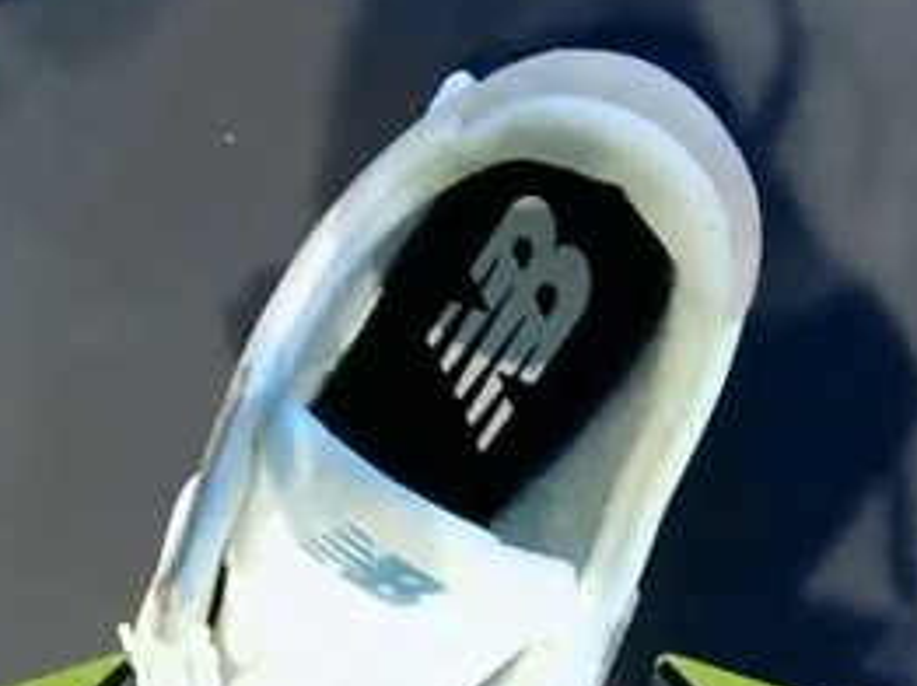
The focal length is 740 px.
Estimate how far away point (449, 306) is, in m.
0.18
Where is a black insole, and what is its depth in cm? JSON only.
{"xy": [526, 292], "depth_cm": 17.4}
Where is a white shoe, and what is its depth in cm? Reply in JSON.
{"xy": [386, 614], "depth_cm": 13.0}
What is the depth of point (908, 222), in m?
0.19
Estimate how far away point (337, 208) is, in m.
0.14
